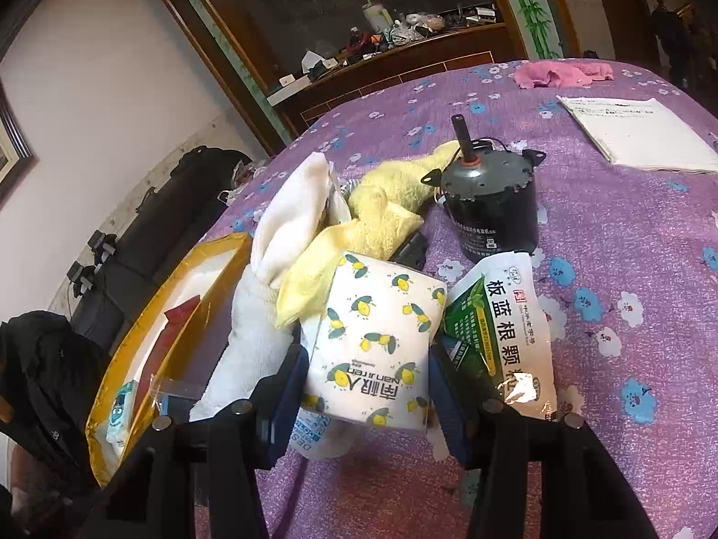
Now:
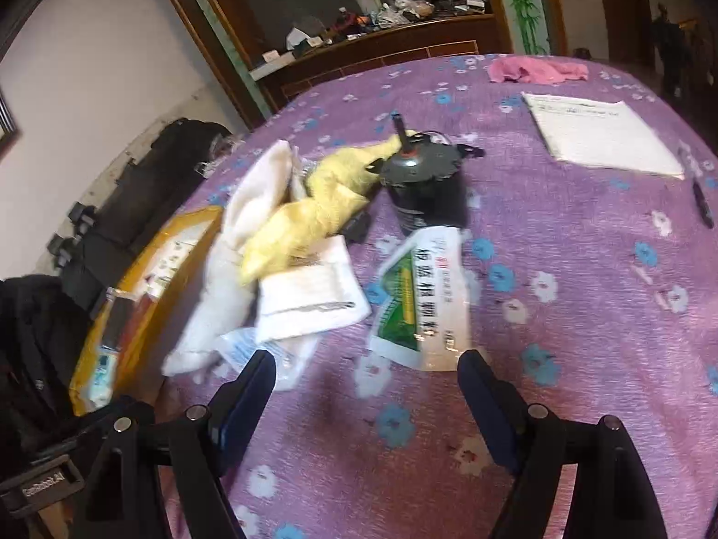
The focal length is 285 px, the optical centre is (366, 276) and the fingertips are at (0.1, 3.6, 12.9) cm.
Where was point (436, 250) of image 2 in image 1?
[510, 281]
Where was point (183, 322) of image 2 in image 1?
[208, 370]
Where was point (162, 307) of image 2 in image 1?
[183, 349]
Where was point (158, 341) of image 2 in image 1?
[180, 389]
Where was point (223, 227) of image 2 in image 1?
[252, 256]
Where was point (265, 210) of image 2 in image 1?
[302, 235]
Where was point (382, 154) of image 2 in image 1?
[434, 166]
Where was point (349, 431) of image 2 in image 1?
[423, 501]
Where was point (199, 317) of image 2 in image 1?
[226, 365]
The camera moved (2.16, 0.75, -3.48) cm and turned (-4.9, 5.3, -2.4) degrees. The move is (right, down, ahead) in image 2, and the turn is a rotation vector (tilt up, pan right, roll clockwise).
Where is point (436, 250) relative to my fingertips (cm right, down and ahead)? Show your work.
In image 1: (510, 281)
Lens distortion: too large to triangulate
Depth: about 16.0 cm
Right of the camera = (x - centre x) * depth / focal length = (436 - 366) * 16.0 / 285 = 3.9 cm
Down from the camera = (y - centre y) * depth / focal length = (250 - 276) * 16.0 / 285 = -1.5 cm
From the fingertips = (right, down, depth) - fingertips = (3.9, -1.5, 16.0) - (0.1, 3.6, 12.9) = (3.8, -5.1, 3.1) cm
If I closed now, would that point be between the fingertips? no
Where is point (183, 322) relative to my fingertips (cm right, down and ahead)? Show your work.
In image 1: (208, 370)
Lens distortion: too large to triangulate
Depth: about 23.5 cm
Right of the camera: about -17.9 cm
Down from the camera: about 4.5 cm
From the fingertips = (right, down, depth) - fingertips = (-17.9, 4.5, 23.5) - (0.1, 3.6, 12.9) = (-18.0, 0.9, 10.6) cm
If I closed now, would that point be between the fingertips? no
